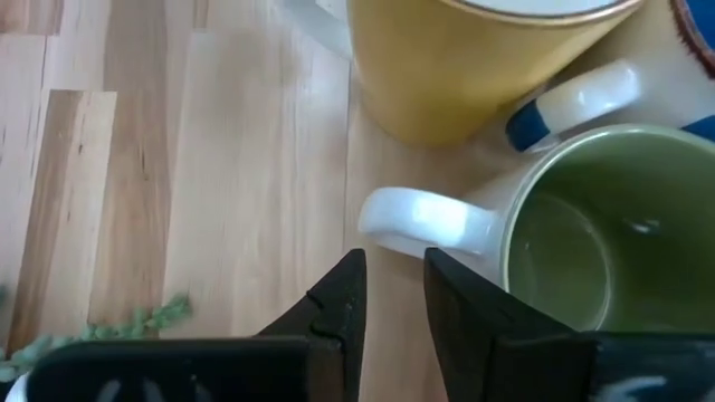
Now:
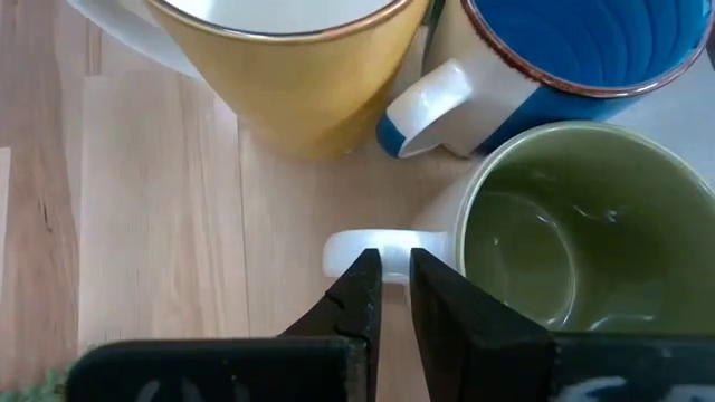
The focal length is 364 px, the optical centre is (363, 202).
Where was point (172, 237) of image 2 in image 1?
[260, 200]
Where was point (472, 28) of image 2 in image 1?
[674, 28]
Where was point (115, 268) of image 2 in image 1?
[203, 223]
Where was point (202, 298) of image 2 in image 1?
[283, 265]
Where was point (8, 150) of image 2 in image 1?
[114, 94]
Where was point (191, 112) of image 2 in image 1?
[290, 79]
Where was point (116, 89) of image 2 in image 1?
[219, 47]
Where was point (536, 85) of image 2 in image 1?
out of view
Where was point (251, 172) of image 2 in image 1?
[343, 147]
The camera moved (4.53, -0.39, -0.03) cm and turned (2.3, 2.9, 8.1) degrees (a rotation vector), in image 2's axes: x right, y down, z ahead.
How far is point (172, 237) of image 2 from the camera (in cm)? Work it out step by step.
Same point in image 1: (260, 200)
Lens distortion: small
With the camera's turn undone = (260, 200) rotated by (-2.3, -2.9, -8.1) degrees = (241, 231)
Shift in x = 241 - 172 = 69 px
Pixels from centre = 241 - 363 = -122 px
Depth = (focal length * move right - pixels from centre * move ahead) / shift = (364 * 4.53 - (-122) * (-0.03)) / 69 = (1648.92 - 3.66) / 69 = 1645.26 / 69 = 23.8 cm
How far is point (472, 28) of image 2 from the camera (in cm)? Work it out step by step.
Same point in image 1: (674, 28)
Lens distortion: small
With the camera's turn undone = (674, 28) rotated by (-2.3, -2.9, -8.1) degrees = (613, 14)
Shift in x = 613 - 472 = 141 px
Pixels from centre = 613 - 363 = 250 px
Depth = (focal length * move right - pixels from centre * move ahead) / shift = (364 * 4.53 - 250 * (-0.03)) / 141 = (1648.92 - (-7.5)) / 141 = 1656.42 / 141 = 11.7 cm
